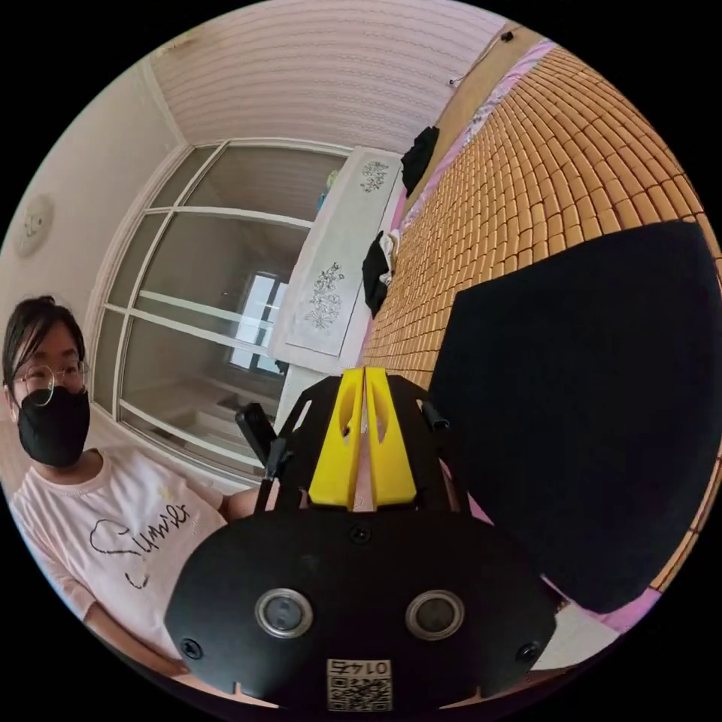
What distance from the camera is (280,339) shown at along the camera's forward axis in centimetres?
127.2

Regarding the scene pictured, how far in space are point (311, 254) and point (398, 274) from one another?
0.70 meters

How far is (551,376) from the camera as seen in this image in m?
0.14

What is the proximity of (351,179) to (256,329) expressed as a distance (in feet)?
4.36

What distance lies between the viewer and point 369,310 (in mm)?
1284

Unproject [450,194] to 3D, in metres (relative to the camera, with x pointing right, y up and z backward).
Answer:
(0.257, 0.508, -0.459)

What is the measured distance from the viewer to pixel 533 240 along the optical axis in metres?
0.18

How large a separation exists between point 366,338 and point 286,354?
523 mm

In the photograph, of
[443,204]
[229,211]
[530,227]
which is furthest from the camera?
[229,211]

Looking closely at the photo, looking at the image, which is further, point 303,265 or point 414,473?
point 303,265

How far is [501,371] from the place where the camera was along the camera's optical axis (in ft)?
0.68

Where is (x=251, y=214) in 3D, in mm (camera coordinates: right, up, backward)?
(-831, 1146, -1197)

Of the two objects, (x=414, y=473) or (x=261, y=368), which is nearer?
(x=414, y=473)

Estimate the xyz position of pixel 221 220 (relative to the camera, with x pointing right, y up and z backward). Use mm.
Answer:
(-1138, 1187, -1220)

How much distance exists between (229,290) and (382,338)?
128.9 cm

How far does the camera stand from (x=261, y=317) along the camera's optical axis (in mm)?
1402

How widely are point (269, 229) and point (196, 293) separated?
0.77 m

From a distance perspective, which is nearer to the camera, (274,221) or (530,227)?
(530,227)

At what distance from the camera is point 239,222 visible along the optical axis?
4.105 ft

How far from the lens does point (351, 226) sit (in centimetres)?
122.7

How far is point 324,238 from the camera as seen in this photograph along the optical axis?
1.23 m

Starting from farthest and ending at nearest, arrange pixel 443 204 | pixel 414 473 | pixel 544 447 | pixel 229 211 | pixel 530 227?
pixel 229 211 → pixel 443 204 → pixel 530 227 → pixel 544 447 → pixel 414 473

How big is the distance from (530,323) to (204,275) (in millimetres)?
1938
